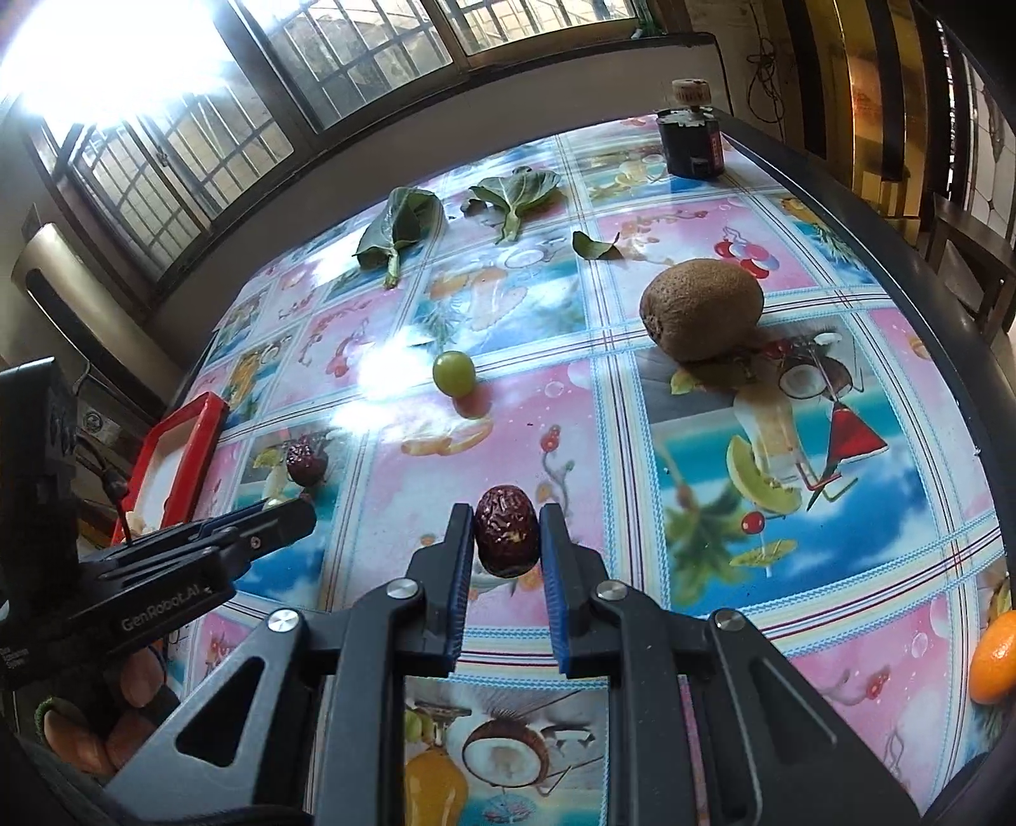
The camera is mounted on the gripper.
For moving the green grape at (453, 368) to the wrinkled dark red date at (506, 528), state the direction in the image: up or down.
Down
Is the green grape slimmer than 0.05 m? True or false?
True
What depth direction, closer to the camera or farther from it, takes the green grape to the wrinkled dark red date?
Closer
